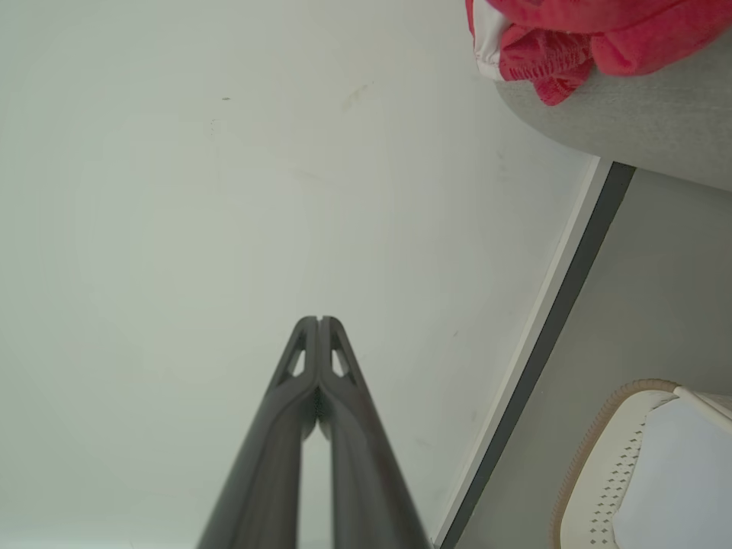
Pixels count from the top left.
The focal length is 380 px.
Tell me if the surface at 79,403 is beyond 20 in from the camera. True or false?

true

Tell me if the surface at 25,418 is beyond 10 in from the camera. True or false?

true

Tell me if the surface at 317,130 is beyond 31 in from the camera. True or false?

false

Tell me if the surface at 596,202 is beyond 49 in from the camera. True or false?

false

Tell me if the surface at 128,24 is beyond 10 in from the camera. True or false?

true

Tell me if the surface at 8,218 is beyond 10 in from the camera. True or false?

true

